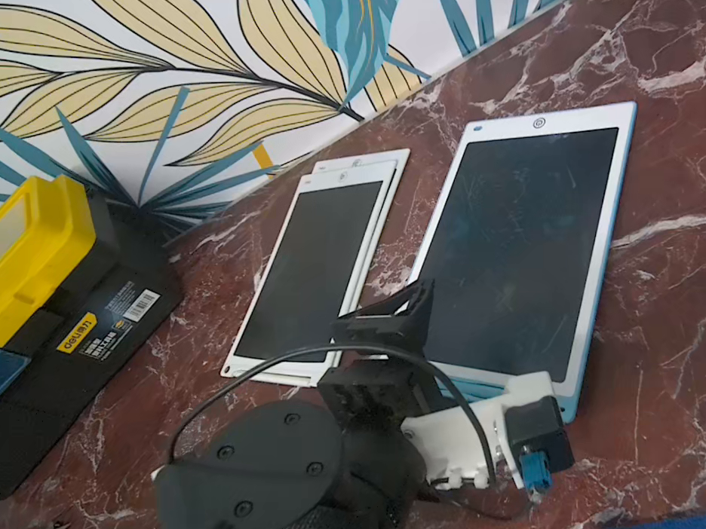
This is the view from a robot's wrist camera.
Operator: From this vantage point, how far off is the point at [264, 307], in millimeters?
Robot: Approximately 637 mm.
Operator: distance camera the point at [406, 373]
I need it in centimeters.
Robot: Approximately 29.9 cm.
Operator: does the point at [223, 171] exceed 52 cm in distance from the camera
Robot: Yes.
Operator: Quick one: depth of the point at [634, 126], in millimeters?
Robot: Approximately 417 mm.
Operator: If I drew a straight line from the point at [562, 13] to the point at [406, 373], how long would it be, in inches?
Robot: Approximately 18.2 in.
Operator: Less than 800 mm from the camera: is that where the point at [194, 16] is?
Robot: Yes.
